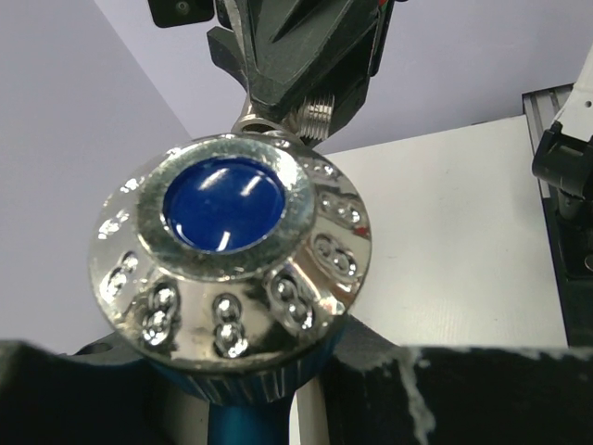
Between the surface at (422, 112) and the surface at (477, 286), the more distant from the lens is the surface at (422, 112).
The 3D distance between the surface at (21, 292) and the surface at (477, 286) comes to 68.9 centimetres.
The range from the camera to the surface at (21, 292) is 61.9 centimetres.
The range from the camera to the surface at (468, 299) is 53.9 centimetres.
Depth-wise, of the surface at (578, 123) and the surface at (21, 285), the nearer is the surface at (578, 123).
